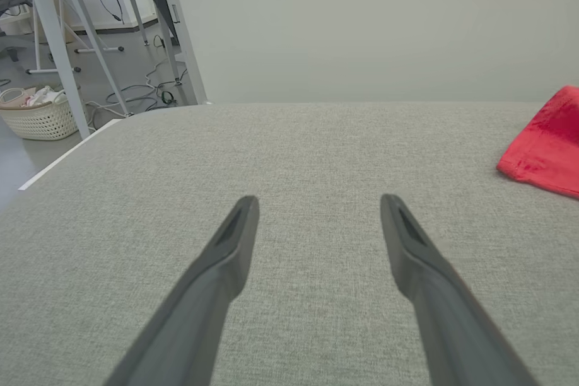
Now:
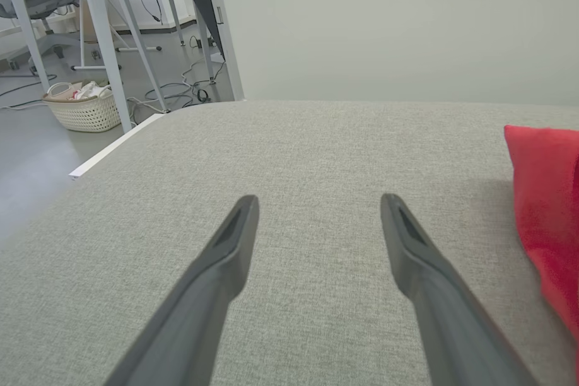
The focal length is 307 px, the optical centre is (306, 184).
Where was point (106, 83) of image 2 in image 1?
[60, 88]
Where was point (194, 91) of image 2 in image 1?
[158, 93]
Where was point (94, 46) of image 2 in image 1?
[48, 49]
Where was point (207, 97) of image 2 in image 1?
[172, 99]
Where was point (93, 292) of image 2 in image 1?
[16, 338]
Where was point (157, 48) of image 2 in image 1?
[119, 48]
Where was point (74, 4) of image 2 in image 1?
[27, 3]
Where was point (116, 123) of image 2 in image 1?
[73, 131]
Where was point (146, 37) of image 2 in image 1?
[106, 37]
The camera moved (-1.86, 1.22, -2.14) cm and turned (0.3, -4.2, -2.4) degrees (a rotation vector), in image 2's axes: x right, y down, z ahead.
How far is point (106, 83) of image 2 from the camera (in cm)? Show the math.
Same point in image 1: (60, 88)
Lens distortion: too large to triangulate
Estimated depth ≈ 129.1 cm
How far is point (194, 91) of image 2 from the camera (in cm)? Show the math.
Same point in image 1: (158, 93)
Lens distortion: small
Without the rotation = (158, 93) rotated by (-0.3, 4.2, 2.4) degrees = (189, 92)
Parallax in x = 189 − 194 = -5 px, too small to triangulate
Estimated depth ≈ 153.9 cm
